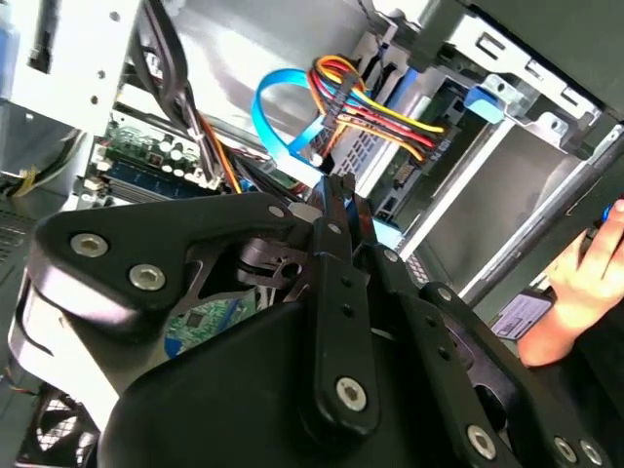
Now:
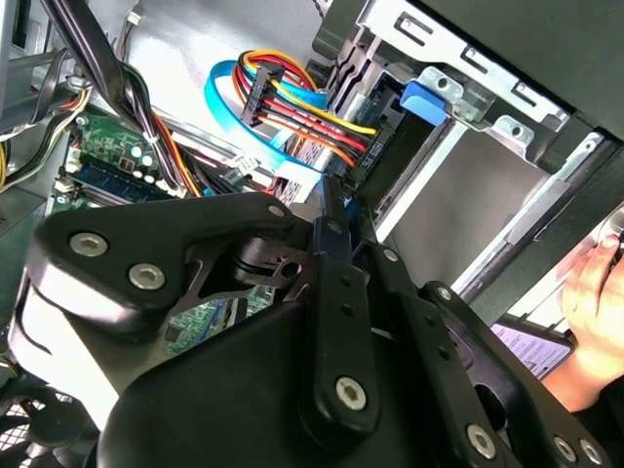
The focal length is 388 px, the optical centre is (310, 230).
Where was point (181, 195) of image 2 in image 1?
[213, 187]
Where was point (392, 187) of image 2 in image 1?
[447, 176]
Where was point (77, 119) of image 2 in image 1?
hidden
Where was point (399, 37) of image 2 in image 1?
[478, 53]
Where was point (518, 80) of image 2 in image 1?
[566, 85]
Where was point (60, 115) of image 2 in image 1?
hidden
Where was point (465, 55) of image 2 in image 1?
[528, 66]
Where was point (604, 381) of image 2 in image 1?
[579, 330]
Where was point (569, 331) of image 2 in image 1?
[550, 287]
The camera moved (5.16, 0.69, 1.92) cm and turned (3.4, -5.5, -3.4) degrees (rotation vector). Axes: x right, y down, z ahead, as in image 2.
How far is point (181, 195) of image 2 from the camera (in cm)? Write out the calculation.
In image 1: (213, 187)
Lens distortion: small
Without the rotation = (213, 187) rotated by (-3.4, 5.5, 3.4) degrees = (254, 206)
Shift in x = 254 − 181 = 73 px
Pixels from centre = 254 − 310 = -56 px
Depth = (focal length × move right − pixels from centre × move ahead) / shift = (388 × 5.16 − (-56) × 1.92) / 73 = (2002.08 − (-107.52)) / 73 = 2109.6 / 73 = 28.9 cm
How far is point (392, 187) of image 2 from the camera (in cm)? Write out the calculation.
In image 1: (447, 176)
Lens distortion: small
Without the rotation = (447, 176) rotated by (-3.4, 5.5, 3.4) degrees = (492, 207)
Shift in x = 492 − 392 = 100 px
Pixels from centre = 492 − 310 = 182 px
Depth = (focal length × move right − pixels from centre × move ahead) / shift = (388 × 5.16 − 182 × 1.92) / 100 = (2002.08 − 349.44) / 100 = 1652.64 / 100 = 16.5 cm
